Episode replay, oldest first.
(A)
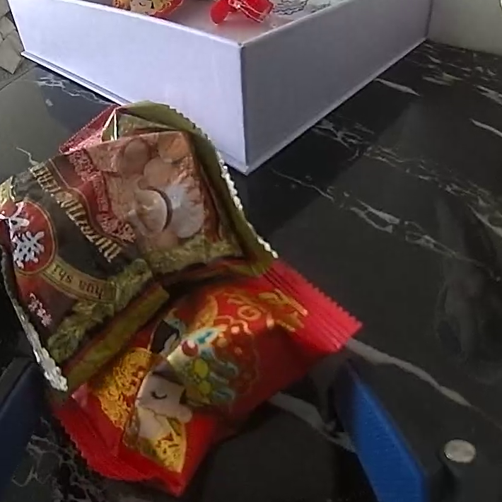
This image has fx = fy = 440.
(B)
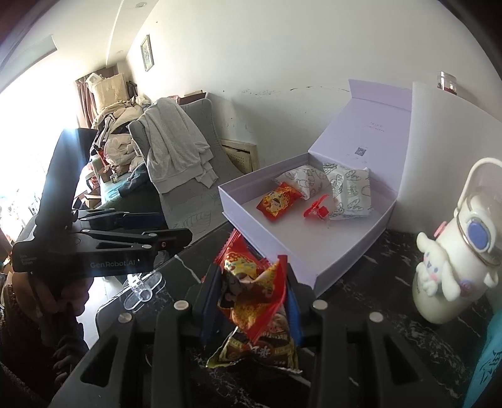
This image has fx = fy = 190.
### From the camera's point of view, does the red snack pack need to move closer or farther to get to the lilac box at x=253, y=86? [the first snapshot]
farther

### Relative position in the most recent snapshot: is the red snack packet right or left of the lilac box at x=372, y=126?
left

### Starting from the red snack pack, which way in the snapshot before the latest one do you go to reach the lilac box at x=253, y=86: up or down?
up

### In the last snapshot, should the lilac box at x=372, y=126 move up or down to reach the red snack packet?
down

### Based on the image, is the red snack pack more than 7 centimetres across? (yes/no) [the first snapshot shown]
No

